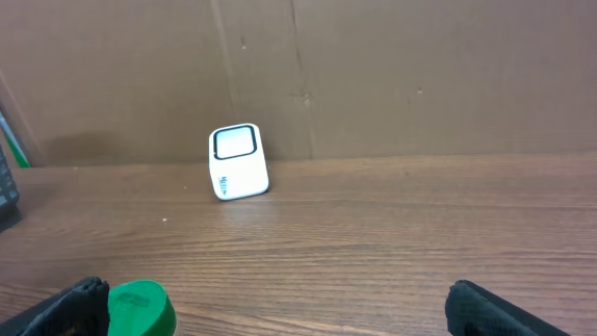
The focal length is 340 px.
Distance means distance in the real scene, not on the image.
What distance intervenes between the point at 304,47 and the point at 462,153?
0.324 meters

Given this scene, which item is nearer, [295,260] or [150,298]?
[150,298]

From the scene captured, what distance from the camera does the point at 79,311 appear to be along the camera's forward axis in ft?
0.259

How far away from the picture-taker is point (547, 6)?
46.9 centimetres

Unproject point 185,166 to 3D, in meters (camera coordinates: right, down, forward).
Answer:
(-0.243, -0.002, 0.718)

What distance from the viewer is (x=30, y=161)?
2.933 feet

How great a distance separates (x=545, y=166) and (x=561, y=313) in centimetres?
29.4

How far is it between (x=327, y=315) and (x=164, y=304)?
0.150m

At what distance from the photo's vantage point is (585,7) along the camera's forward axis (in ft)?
1.509

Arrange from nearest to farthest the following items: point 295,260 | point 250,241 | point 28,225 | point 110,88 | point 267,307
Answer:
point 267,307 → point 295,260 → point 250,241 → point 28,225 → point 110,88

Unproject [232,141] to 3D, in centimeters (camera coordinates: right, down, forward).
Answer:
(-11.3, -4.4, 57.4)

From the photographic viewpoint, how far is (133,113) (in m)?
0.732

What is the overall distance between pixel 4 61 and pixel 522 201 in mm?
1073

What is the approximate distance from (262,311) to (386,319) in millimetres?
117

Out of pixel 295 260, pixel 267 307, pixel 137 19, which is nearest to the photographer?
pixel 267 307

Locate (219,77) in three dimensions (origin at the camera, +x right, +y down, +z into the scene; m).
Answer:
(-0.150, -0.172, 0.639)

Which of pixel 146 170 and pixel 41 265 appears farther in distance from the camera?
pixel 146 170

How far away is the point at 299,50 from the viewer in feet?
1.900

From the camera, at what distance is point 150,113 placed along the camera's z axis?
0.720 m

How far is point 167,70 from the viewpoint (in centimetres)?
66.3

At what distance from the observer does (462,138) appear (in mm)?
573

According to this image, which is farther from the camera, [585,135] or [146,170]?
[146,170]

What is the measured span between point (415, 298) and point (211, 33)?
0.536 m
